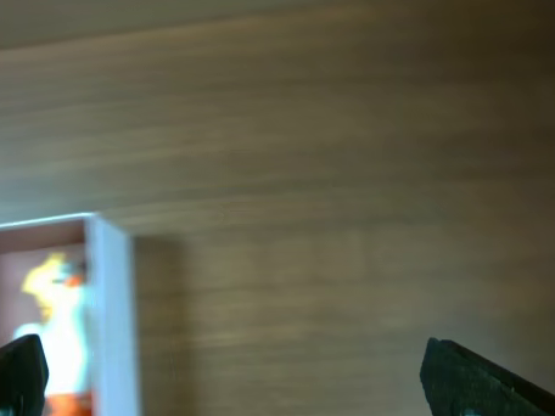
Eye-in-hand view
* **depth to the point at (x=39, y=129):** 44.4 cm.
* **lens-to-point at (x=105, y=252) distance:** 33.4 cm.
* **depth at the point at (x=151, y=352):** 37.7 cm.
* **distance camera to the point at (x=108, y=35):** 48.2 cm.
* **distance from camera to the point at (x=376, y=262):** 40.9 cm.
